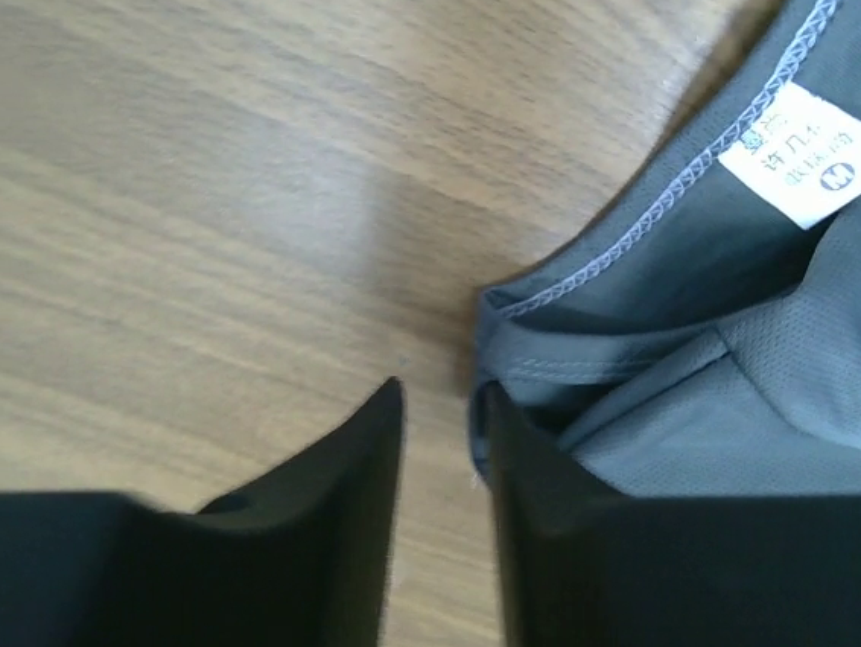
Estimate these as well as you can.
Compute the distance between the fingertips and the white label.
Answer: 0.099 m
